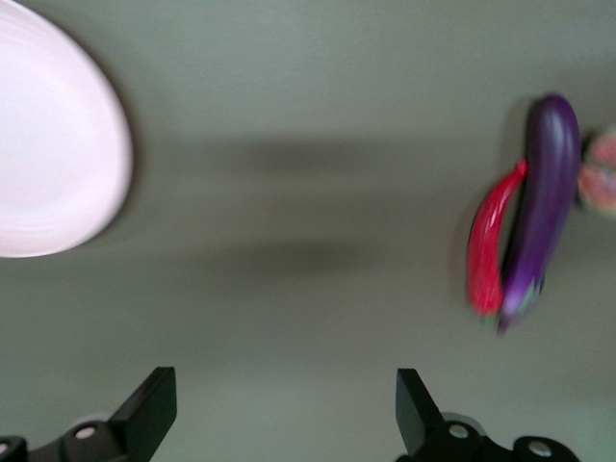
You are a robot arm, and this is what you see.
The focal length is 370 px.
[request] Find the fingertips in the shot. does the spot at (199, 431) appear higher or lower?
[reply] Lower.
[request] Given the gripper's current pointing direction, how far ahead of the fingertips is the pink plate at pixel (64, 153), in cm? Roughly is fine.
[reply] 15 cm.
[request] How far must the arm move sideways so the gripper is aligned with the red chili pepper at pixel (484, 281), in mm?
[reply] Right by 189 mm.
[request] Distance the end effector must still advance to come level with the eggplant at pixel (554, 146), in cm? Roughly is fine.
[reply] 17 cm.
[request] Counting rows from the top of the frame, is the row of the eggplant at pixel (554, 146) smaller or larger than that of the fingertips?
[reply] Smaller.
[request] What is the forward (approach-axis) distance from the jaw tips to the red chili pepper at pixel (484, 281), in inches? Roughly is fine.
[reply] 9 in.
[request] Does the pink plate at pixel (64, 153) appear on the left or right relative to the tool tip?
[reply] Left.
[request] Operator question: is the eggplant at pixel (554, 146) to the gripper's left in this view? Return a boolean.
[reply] False
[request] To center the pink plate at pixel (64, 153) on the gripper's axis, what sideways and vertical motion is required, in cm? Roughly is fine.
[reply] Left by 19 cm / up by 12 cm.
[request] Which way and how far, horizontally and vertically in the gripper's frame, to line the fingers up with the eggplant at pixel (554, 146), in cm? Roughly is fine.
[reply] Right by 22 cm / up by 12 cm.
